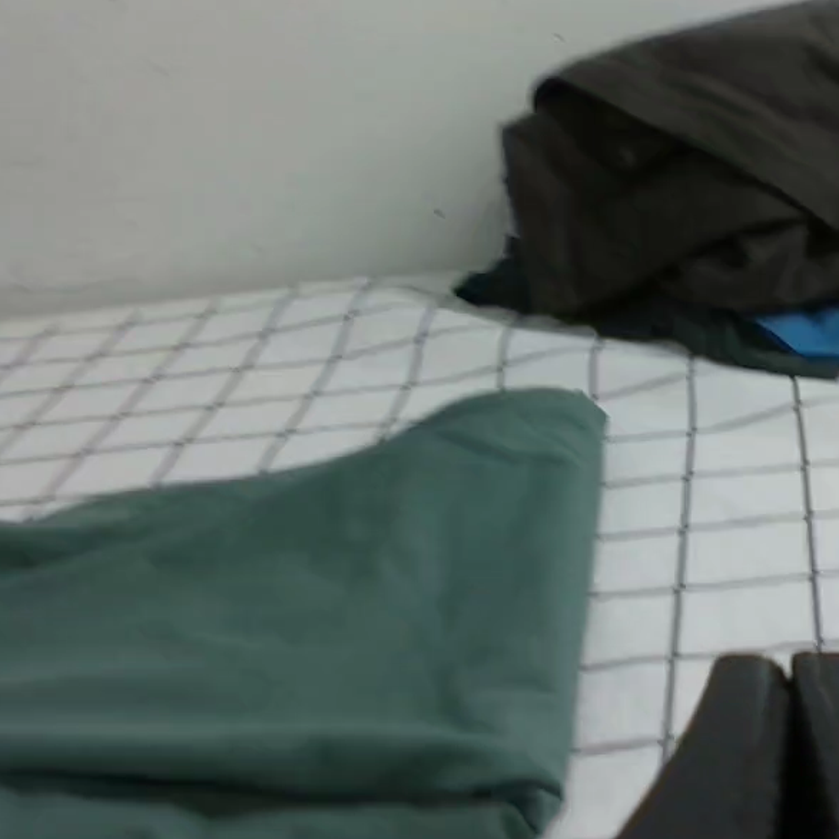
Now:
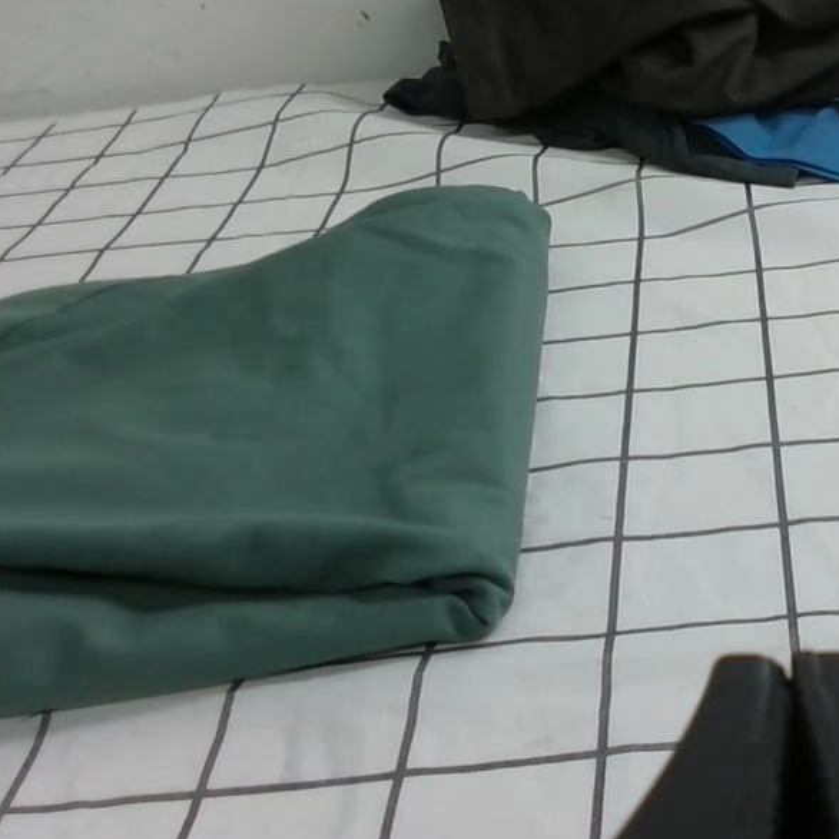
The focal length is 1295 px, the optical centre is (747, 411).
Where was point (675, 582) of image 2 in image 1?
hidden
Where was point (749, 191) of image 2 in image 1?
[796, 385]
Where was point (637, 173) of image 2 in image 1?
[690, 367]
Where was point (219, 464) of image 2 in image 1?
[290, 666]
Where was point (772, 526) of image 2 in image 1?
hidden
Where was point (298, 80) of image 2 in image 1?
[371, 272]
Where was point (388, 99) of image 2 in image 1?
[457, 292]
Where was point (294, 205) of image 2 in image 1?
[364, 398]
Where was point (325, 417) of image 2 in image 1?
[390, 618]
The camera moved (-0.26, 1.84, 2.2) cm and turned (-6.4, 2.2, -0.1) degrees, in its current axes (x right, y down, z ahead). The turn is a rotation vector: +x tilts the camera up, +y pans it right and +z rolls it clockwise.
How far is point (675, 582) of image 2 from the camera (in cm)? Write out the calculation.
In image 1: hidden, so can't triangulate
Estimated depth ≈ 36.2 cm
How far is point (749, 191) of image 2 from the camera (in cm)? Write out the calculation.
In image 1: (796, 385)
Lens distortion: small
With the camera's turn undone = (796, 385) rotated by (6.4, -2.2, 0.1) degrees = (747, 239)
Parallax in y = 239 - 191 = 48 px
Pixels from centre = 239 - 411 = -172 px
Depth = (focal length × move down - pixels from centre × move ahead) / parallax = (1295 × 1.84 - (-172) × 2.2) / 48 = (2382.8 - (-378.4)) / 48 = 2761.2 / 48 = 57.5 cm
